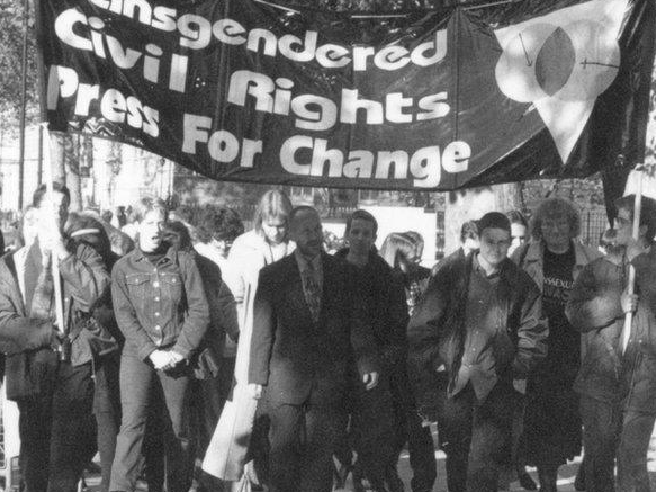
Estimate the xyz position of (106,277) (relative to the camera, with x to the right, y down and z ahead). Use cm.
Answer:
(-107, 15, 804)

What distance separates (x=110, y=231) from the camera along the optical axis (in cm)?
1033

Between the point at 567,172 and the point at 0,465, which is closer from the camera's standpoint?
the point at 567,172

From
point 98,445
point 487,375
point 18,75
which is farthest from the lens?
point 18,75

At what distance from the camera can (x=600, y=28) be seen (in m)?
8.53

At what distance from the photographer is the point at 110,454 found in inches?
355

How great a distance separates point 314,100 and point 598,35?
148 centimetres

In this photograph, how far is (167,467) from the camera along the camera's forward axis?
923cm

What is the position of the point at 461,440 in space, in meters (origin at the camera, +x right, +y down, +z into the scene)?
(0.64, 0.93, 7.97)

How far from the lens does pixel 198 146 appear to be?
27.7ft

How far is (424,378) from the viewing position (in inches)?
317

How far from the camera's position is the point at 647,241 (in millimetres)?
7846

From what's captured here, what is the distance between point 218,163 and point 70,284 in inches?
41.5

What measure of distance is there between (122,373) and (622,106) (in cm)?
296

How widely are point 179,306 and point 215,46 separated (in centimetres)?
139

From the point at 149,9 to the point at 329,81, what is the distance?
3.29ft

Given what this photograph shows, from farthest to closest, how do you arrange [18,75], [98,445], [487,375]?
[18,75] → [98,445] → [487,375]

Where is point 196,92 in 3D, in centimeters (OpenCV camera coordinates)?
(-67, -78, 847)

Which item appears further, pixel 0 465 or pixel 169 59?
pixel 0 465

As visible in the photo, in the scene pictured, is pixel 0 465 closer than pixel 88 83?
No

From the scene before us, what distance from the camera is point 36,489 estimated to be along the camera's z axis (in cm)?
768

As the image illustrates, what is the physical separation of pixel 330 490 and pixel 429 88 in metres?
2.14

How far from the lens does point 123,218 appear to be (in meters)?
26.1
